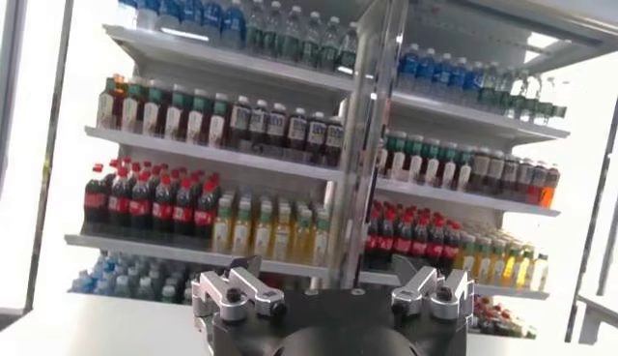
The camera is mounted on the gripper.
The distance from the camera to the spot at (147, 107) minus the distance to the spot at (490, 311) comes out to -0.26 meters.
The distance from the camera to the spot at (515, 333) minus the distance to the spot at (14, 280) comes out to -0.27 meters.
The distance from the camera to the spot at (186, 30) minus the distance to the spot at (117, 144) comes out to -0.25 meters.
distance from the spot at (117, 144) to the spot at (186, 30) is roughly 0.61 meters
